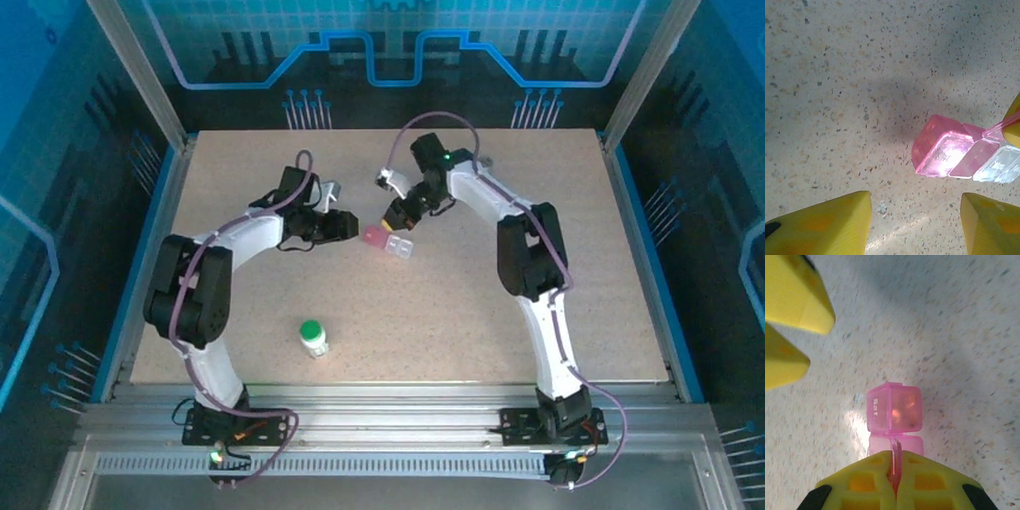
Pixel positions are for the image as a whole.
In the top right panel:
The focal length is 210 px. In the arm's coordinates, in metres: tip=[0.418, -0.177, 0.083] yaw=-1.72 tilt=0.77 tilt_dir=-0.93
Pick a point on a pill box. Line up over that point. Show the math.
Pill box: pixel (955, 154)
Going straight down, the gripper lands at: (861, 177)
Gap right in the image: about 0.046 m
Gap up in the image: about 0.018 m
Image right, in the arm's axes = (cos(yaw), sin(yaw)) = (cos(-1.72), sin(-1.72)) = (-0.149, -0.989)
Image up, in the arm's axes = (-sin(yaw), cos(yaw)) = (0.989, -0.149)
Move = gap right * image right + gap up * image up = 0.046 * (-0.149, -0.989) + 0.018 * (0.989, -0.149) = (0.011, -0.048) m
Target = tip + move = (0.418, -0.177) + (0.011, -0.048) = (0.429, -0.225) m
Length of the move = sqrt(0.011^2 + (-0.048)^2) = 0.049 m
Lined up to begin with (within 0.02 m)? 0.049 >= 0.02, so no
